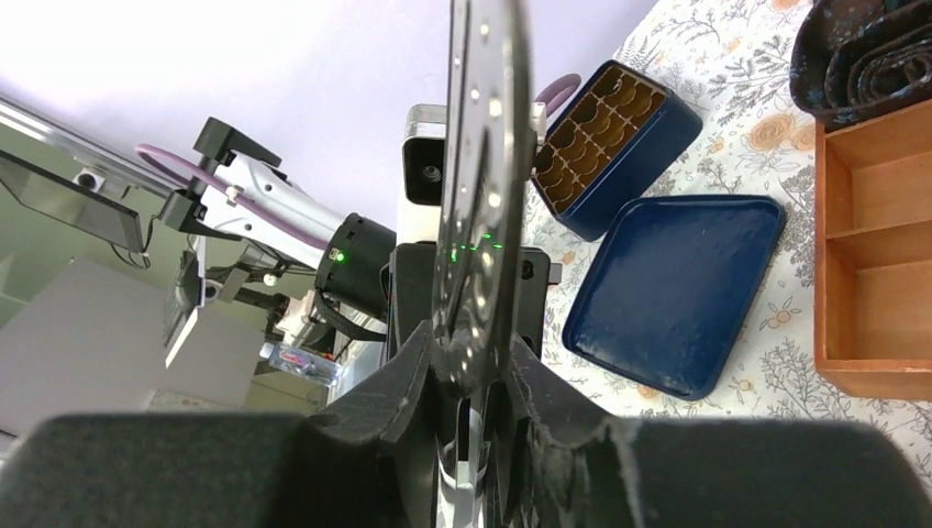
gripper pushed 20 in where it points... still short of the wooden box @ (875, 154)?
no

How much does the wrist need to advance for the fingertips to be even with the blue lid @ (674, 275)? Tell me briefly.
7.9 in or so.

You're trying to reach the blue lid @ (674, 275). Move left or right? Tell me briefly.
Right.

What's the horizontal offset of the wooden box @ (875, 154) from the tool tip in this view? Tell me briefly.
11.3 in to the right or so.

